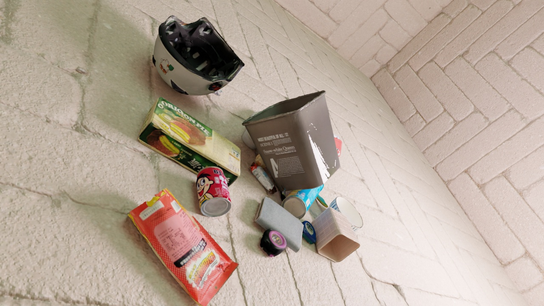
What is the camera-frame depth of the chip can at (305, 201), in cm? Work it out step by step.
Edges: (322, 184), (298, 219)
True size across the view ≈ 12.0 cm
Size in the image = √((322 − 298)² + (219 − 184)²) = 42 px
Focal length ≈ 390 px
Distance = focal length × true size / size in the image = 390 × 12.0 / 42 = 111.4 cm
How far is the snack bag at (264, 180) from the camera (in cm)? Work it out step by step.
Edges: (251, 163), (275, 192)
True size across the view ≈ 10.1 cm
Size in the image = √((275 − 251)² + (192 − 163)²) = 38 px
Distance = focal length × true size / size in the image = 390 × 10.1 / 38 = 103.7 cm
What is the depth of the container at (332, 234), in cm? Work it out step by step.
Edges: (317, 216), (348, 255)
True size across the view ≈ 13.7 cm
Size in the image = √((348 − 317)² + (255 − 216)²) = 50 px
Distance = focal length × true size / size in the image = 390 × 13.7 / 50 = 106.9 cm
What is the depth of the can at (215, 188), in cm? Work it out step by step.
Edges: (208, 166), (217, 216)
True size across the view ≈ 11.0 cm
Size in the image = √((217 − 208)² + (216 − 166)²) = 51 px
Distance = focal length × true size / size in the image = 390 × 11.0 / 51 = 84.1 cm
